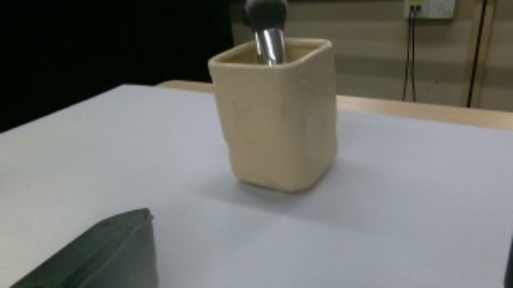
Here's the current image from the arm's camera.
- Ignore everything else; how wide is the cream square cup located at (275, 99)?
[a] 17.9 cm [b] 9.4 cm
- [b] 9.4 cm
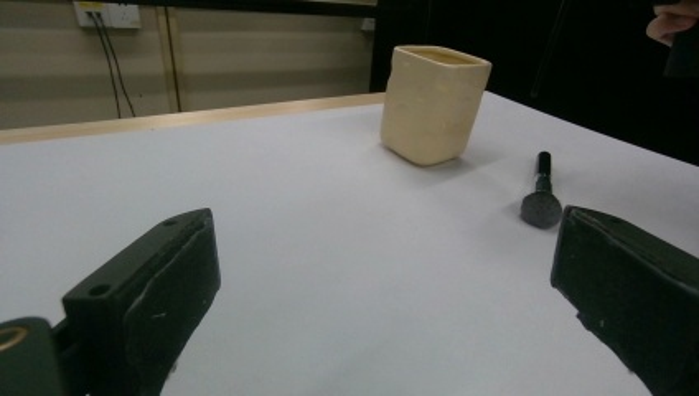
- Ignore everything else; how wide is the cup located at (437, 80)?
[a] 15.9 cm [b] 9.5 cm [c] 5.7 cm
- [b] 9.5 cm
